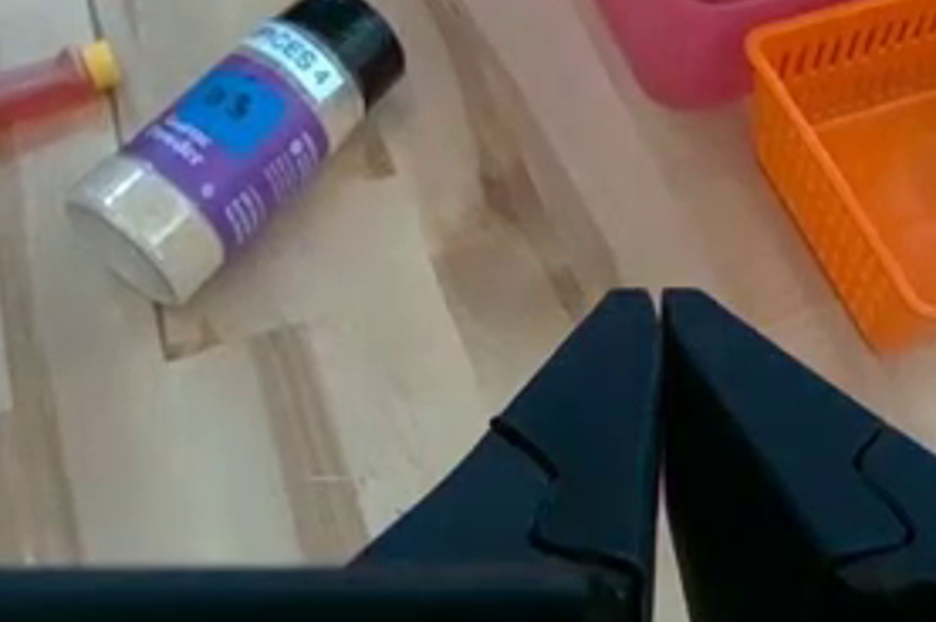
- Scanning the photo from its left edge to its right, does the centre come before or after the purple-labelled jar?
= after
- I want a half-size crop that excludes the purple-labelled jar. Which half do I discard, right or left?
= left
